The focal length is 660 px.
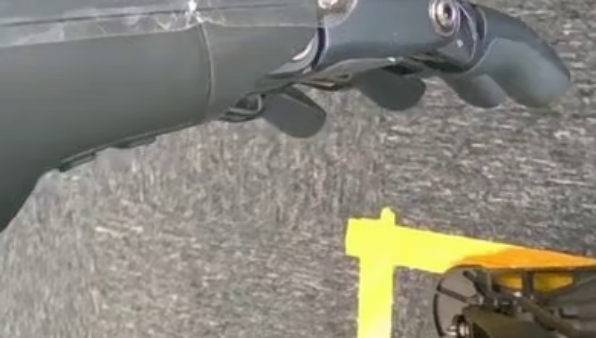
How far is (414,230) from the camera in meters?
0.618

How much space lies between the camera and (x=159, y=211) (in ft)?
2.688

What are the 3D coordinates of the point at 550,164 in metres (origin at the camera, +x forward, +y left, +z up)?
(0.539, -0.216, 0.005)

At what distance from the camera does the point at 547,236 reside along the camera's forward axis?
0.540m

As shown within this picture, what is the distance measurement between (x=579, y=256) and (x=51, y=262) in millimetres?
705

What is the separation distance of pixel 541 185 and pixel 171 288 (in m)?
0.464

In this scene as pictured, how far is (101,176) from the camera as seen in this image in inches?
34.58

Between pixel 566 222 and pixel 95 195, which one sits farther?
pixel 95 195

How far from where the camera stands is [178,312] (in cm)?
80.6

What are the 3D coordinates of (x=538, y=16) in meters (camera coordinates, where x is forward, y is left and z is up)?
(0.544, -0.203, 0.129)

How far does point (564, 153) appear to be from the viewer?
53.1 centimetres

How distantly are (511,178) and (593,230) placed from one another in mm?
85

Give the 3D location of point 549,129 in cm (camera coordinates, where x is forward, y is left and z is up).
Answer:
(53.9, -21.3, 3.5)

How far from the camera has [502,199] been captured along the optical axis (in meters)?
0.566

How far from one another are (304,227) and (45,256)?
0.434 meters

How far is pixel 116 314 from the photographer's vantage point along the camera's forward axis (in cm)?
87.2

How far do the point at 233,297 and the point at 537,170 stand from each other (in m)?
0.376

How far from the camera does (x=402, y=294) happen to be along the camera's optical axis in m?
0.627

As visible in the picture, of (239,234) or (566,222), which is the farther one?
(239,234)

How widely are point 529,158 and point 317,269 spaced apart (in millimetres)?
252
